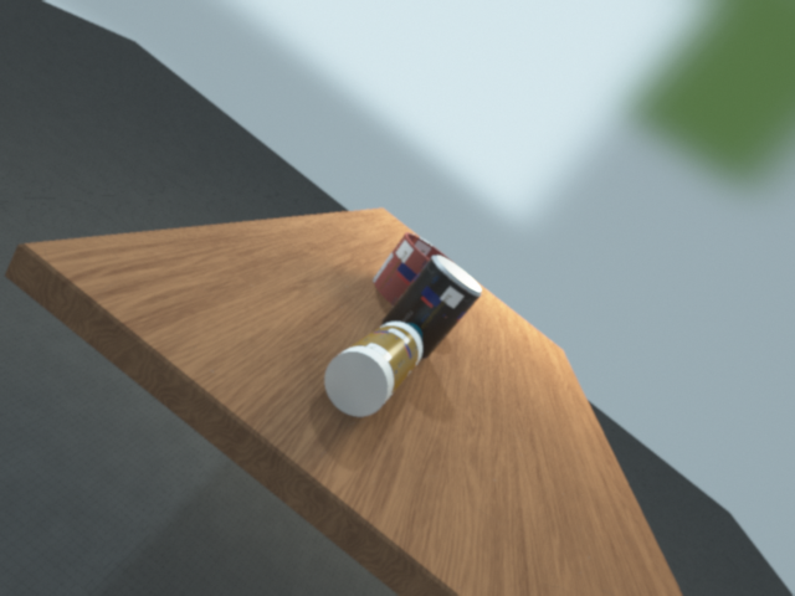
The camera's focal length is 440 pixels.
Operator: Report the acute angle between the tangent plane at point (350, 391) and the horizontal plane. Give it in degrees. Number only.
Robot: 90
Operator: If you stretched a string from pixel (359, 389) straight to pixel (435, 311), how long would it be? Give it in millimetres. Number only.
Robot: 181
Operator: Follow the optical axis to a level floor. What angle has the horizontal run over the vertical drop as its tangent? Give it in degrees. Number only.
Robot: 73
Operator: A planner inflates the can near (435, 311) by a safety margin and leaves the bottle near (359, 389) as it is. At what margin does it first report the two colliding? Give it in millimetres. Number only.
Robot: 10
